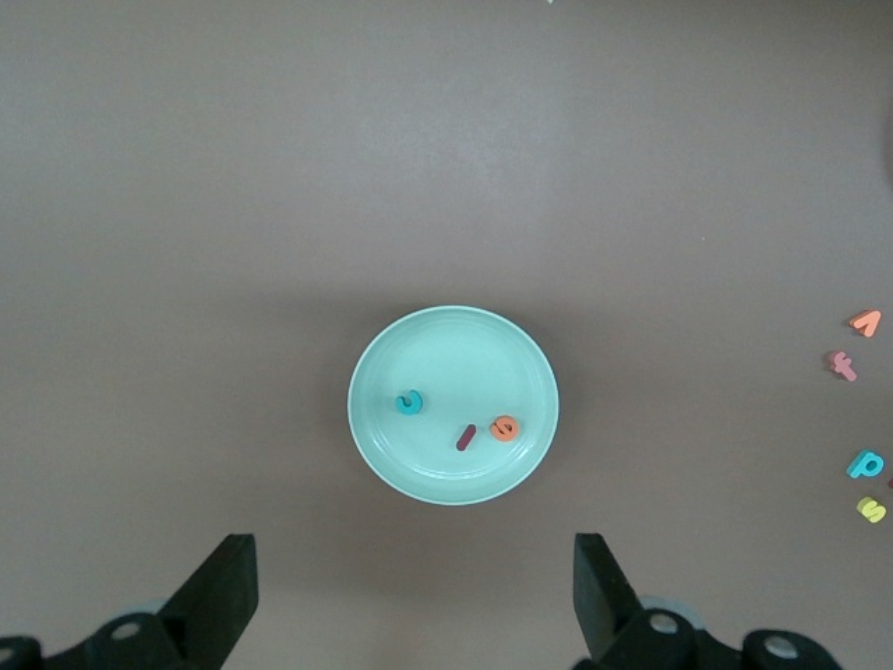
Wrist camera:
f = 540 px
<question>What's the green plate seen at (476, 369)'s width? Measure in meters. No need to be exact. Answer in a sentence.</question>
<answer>Side to side, the width of the green plate seen at (476, 369) is about 0.20 m.</answer>
